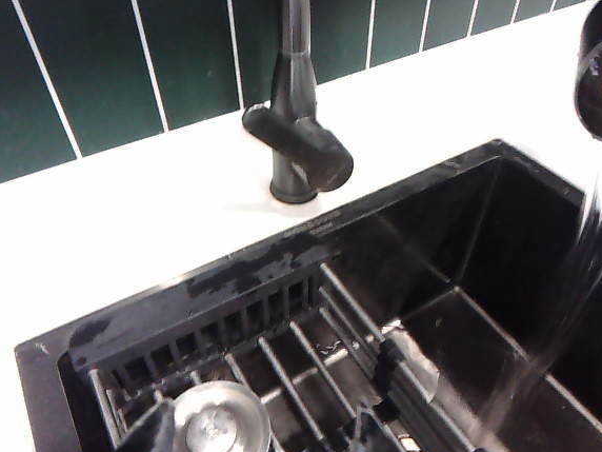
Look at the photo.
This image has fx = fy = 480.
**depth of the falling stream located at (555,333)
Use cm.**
About 51.8 centimeters from the camera.

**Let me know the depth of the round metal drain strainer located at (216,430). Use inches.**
13.9 inches, roughly.

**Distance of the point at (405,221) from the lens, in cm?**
The depth is 48.1 centimeters.

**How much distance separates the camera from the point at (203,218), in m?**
About 0.445 meters.

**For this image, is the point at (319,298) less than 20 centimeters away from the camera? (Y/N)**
N.

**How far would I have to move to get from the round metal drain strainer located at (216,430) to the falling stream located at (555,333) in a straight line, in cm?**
I get 37.9 centimeters.

